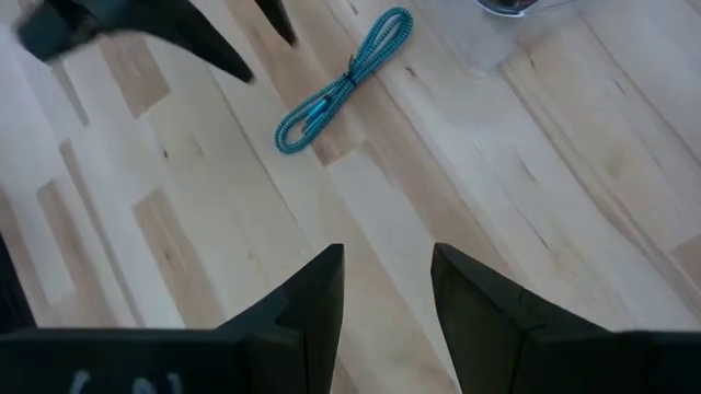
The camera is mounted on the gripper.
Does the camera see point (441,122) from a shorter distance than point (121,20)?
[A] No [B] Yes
A
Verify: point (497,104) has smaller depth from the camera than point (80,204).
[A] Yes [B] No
A
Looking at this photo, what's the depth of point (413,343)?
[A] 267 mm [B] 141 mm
A
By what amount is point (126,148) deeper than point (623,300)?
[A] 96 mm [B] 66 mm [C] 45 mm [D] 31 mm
A
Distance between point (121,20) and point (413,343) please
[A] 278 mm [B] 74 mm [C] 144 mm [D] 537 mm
A
